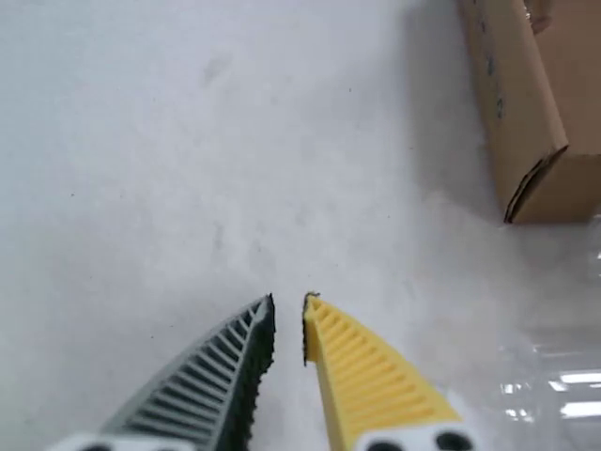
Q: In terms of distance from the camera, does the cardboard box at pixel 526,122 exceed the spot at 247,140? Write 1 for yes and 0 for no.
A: 0
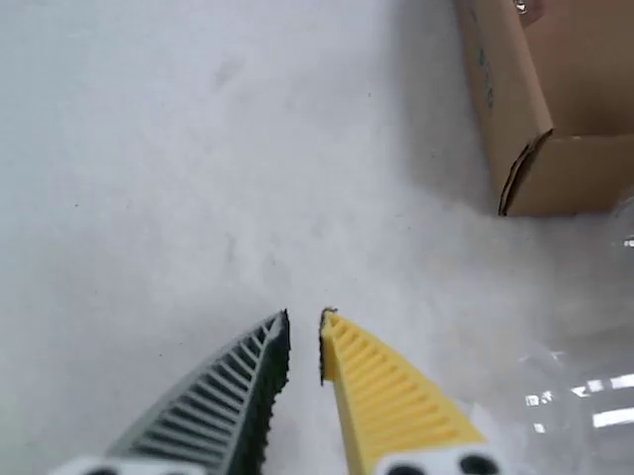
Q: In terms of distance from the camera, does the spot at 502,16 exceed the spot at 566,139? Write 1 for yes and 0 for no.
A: 1
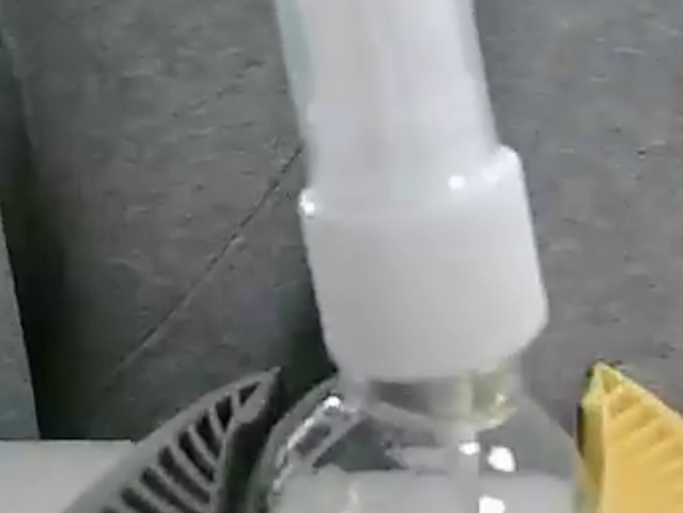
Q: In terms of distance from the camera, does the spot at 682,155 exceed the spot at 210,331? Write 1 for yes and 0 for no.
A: 0
